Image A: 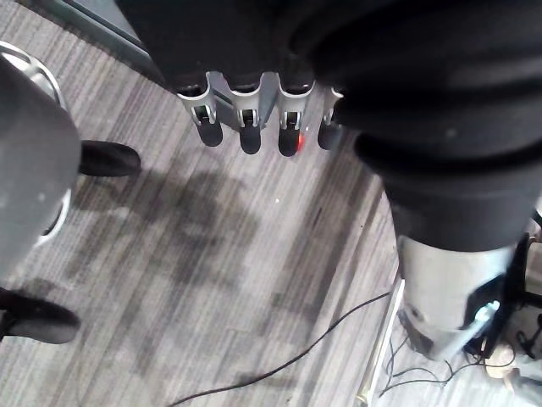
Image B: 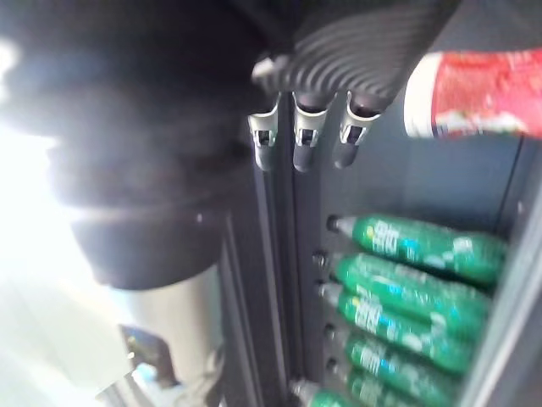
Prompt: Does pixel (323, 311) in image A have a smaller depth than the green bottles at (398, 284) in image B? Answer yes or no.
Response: no

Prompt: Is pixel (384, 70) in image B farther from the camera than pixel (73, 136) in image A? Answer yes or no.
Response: no

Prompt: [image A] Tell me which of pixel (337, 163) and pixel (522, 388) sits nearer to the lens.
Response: pixel (337, 163)

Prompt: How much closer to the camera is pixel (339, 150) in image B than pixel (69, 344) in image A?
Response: 36 cm

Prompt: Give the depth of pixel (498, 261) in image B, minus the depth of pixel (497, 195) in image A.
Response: 19 cm

